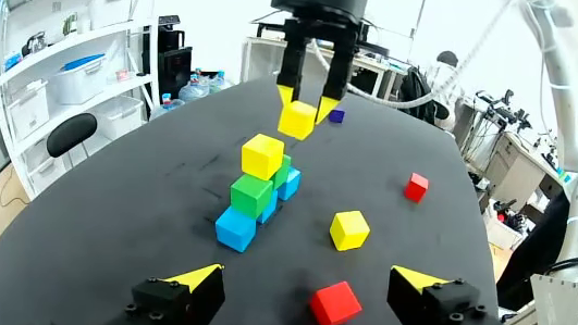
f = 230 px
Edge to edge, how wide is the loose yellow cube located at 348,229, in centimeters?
4.3 centimeters
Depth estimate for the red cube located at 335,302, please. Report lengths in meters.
I'd say 0.168 meters.
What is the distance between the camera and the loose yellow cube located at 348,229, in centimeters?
About 23.2 centimeters from the camera.
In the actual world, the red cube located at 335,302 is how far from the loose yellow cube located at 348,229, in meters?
Somewhere around 0.083 meters.
